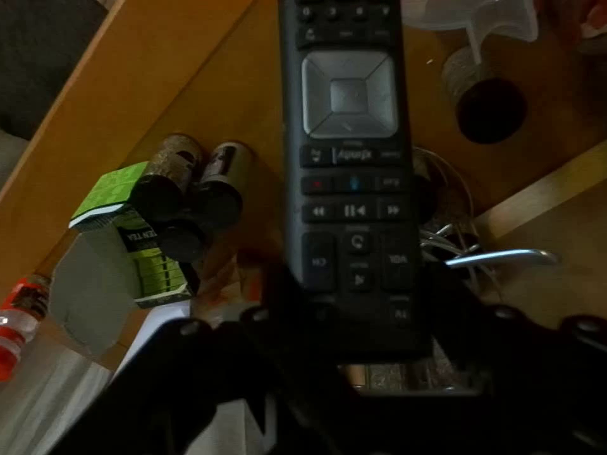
Can you estimate how far the remote control at (351, 177) is from the spot at (531, 19)? [mm]
Answer: 190 mm
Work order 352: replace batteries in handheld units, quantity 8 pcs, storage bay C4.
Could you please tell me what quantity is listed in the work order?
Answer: 8 pcs
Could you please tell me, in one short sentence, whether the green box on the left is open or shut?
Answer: The green box is open.
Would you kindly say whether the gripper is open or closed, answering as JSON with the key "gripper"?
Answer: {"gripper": "closed"}
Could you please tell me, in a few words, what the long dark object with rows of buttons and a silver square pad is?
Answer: A TV remote control
